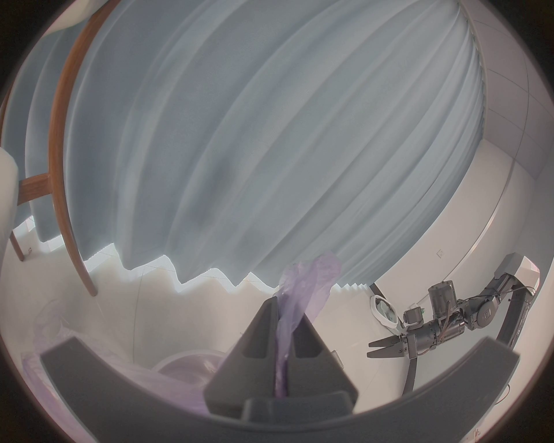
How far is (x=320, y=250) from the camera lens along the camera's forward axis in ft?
2.416

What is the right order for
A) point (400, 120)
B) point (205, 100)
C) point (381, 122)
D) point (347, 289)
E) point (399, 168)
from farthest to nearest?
1. point (347, 289)
2. point (399, 168)
3. point (400, 120)
4. point (381, 122)
5. point (205, 100)

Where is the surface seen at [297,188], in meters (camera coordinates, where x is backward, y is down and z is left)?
(-0.445, -0.101, -0.060)

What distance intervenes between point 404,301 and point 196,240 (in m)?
2.246

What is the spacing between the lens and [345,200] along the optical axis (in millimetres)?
538

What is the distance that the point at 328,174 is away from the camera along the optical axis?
0.407 meters

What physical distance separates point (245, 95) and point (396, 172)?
64.9 centimetres

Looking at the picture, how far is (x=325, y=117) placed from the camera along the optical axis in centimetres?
36.0

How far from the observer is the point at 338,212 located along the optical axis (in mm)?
555

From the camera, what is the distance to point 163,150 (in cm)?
23.6

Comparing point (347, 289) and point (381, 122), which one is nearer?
point (381, 122)

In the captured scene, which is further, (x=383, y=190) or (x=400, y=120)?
(x=383, y=190)

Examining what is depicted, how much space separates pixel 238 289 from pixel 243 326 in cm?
17.0

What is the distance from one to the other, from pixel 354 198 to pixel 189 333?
0.744 m

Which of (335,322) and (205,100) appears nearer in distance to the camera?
(205,100)

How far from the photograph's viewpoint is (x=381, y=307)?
1.320 metres

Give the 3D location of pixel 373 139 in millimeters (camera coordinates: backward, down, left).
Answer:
(-438, -294, -346)

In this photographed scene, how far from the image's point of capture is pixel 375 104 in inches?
12.46

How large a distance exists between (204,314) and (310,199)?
0.541 metres

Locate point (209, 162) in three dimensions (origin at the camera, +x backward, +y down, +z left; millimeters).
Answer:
(-343, -149, 172)

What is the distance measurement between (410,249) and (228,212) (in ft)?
7.015

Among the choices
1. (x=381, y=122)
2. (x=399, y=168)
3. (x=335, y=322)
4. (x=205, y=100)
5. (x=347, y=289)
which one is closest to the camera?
(x=205, y=100)

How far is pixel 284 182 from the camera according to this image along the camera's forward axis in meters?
0.450
